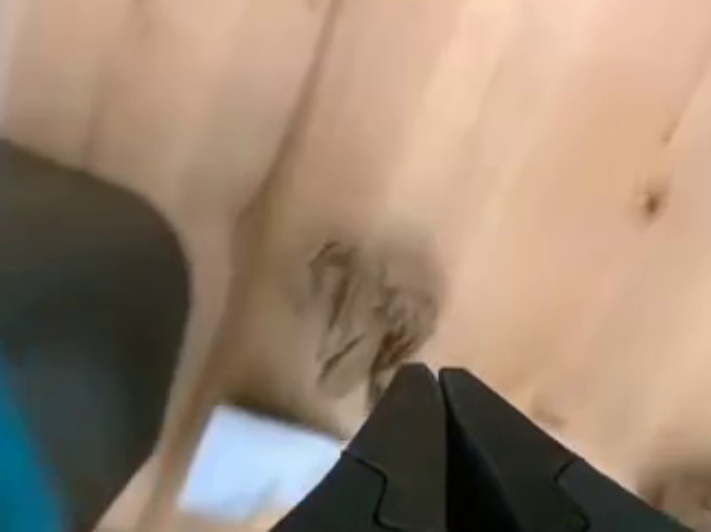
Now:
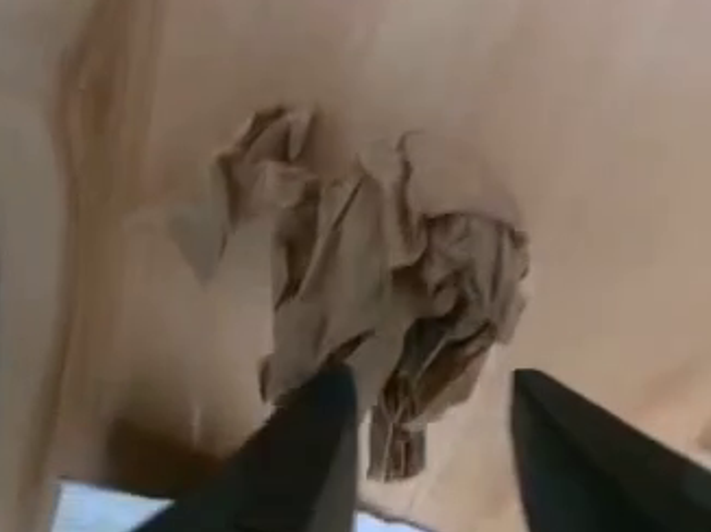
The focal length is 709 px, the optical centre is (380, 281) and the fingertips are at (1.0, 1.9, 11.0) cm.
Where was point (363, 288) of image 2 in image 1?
[361, 318]
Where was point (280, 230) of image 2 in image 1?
[331, 293]
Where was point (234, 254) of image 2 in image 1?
[311, 305]
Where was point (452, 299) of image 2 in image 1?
[399, 324]
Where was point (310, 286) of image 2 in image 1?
[341, 320]
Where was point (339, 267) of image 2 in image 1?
[353, 311]
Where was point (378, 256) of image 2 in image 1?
[368, 303]
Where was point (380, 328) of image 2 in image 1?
[367, 335]
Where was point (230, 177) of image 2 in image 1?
[313, 271]
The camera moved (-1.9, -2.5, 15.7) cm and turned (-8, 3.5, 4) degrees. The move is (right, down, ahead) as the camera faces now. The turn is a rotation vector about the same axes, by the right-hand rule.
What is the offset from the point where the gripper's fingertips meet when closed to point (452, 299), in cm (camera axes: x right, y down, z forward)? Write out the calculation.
Same point in image 1: (399, 324)
Lens distortion: small
Corrected for the turn = (399, 324) rotated by (8, -3.5, -4) degrees = (355, 225)
Parallax in x = 355 - 452 = -97 px
Pixels from centre = 355 - 380 = -25 px
Depth = (focal length * move right - pixels from centre * move ahead) / parallax = (709 * (-1.9) - (-25) * 15.7) / (-97) = (-1347.1 - (-392.5)) / (-97) = -954.6 / (-97) = 9.8 cm
Right of the camera = (x - centre x) * depth / focal length = (452 - 380) * 9.8 / 709 = 1.0 cm
Down from the camera = (y - centre y) * depth / focal length = (299 - 281) * 9.8 / 709 = 0.2 cm
Offset = (right, down, depth) - fingertips = (1.0, 0.2, 9.8) - (1.0, 1.9, 11.0) = (0.0, -1.7, -1.2) cm
Between the fingers? no
